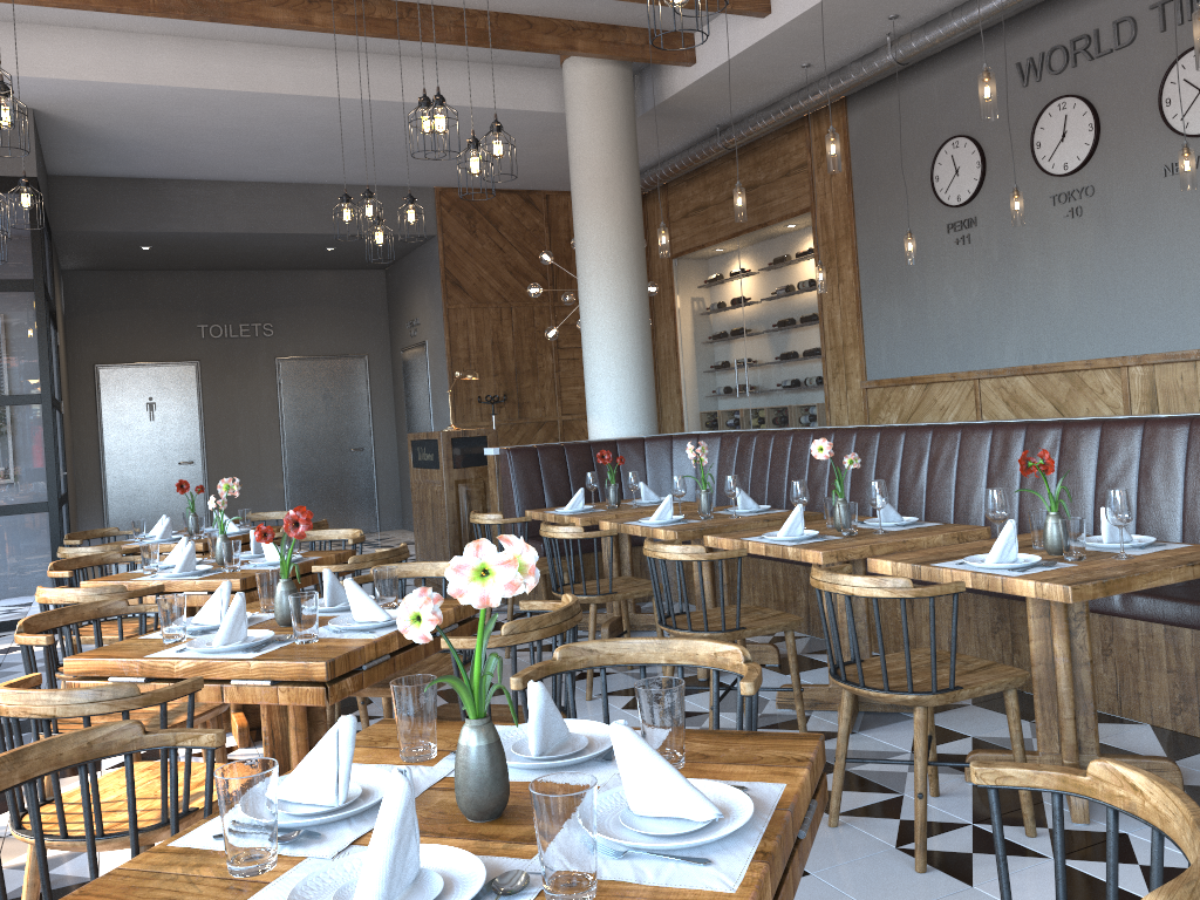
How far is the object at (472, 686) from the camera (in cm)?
145.6
